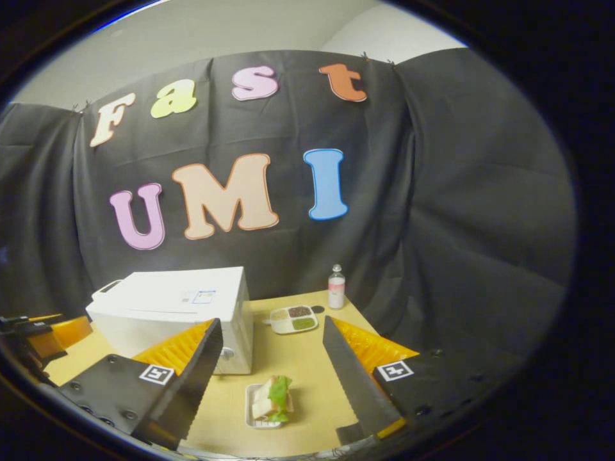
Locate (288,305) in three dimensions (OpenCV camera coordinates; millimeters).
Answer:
(-66, 338, 761)

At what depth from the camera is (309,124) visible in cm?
70.2

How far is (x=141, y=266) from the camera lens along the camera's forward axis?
0.679 m

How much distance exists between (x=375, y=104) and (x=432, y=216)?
2.023ft

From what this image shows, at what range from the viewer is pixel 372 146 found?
776mm

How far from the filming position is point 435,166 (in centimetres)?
69.5

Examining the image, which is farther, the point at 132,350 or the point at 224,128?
the point at 224,128

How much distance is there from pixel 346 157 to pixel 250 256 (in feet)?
1.927

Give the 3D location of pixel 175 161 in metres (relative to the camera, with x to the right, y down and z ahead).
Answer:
(-0.487, -0.311, 0.618)

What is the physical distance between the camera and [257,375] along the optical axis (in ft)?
1.303

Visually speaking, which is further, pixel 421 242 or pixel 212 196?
pixel 421 242

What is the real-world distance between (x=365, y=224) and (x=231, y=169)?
1.891 feet

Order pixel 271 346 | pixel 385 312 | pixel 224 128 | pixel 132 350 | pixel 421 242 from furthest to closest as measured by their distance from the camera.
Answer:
1. pixel 385 312
2. pixel 421 242
3. pixel 224 128
4. pixel 271 346
5. pixel 132 350

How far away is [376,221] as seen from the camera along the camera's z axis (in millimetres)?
847

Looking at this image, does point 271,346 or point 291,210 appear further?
point 291,210

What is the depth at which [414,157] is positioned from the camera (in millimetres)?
800

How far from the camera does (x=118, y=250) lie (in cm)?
63.7

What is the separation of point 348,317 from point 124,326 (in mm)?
693

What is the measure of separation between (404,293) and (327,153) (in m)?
0.826

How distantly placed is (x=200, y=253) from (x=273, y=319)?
406 mm

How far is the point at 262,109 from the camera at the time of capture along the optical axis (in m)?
0.660

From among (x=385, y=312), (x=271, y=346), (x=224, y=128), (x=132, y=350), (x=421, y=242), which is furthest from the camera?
(x=385, y=312)

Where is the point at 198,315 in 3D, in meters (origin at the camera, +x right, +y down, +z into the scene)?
(-0.211, 0.196, 0.332)
